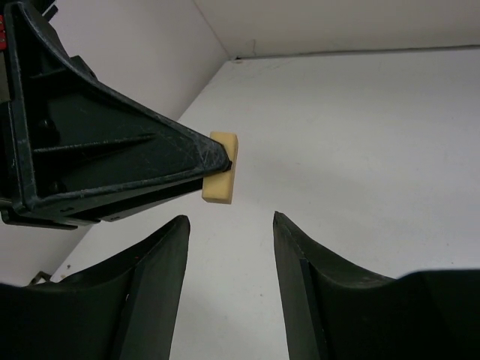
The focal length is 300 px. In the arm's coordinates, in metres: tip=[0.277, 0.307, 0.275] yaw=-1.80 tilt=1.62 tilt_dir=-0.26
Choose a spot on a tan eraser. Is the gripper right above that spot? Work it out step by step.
Tan eraser: pixel (217, 191)
Spot straight below the gripper: (231, 220)
Offset right in the picture ≈ 0.005 m (as if seen from straight overhead; perspective puts the point's pixel left of the landing spot)
Offset up in the picture ≈ 0.002 m
Picture right, in the arm's axes = (cos(yaw), sin(yaw)) = (cos(-1.80), sin(-1.80)) = (-0.227, -0.974)
Picture up, in the arm's axes = (-sin(yaw), cos(yaw)) = (0.974, -0.227)
Move = offset right × picture right + offset up × picture up = 0.005 × (-0.227, -0.974) + 0.002 × (0.974, -0.227) = (0.001, -0.005) m
Target = tip + move = (0.277, 0.307) + (0.001, -0.005) = (0.278, 0.302) m
Length of the move = √(0.001² + (-0.005)²) = 0.005 m
Lined up (within 0.02 m)? 0.005 < 0.02, so yes
